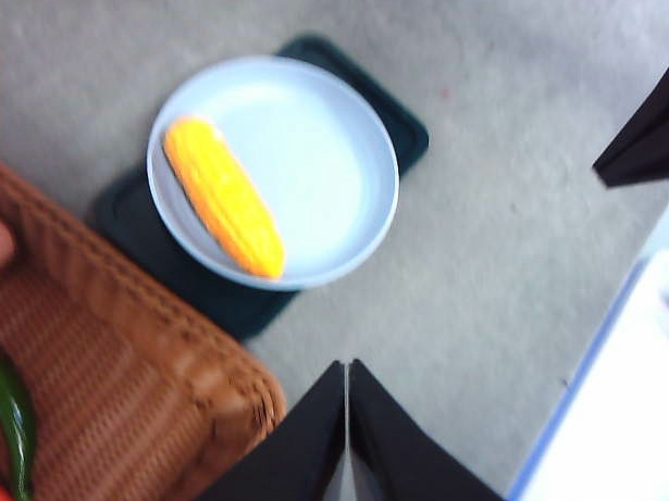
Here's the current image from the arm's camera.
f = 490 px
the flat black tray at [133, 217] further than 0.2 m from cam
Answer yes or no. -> yes
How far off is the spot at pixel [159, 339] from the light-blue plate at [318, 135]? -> around 0.230 m
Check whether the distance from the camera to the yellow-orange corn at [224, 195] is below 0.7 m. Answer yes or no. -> yes
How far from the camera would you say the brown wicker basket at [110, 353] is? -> around 0.355 m
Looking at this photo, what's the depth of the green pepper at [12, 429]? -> around 0.309 m
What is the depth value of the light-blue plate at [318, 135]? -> around 0.457 m
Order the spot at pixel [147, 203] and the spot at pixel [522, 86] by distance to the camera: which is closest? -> the spot at pixel [147, 203]
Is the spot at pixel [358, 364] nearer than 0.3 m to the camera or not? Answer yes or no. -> yes
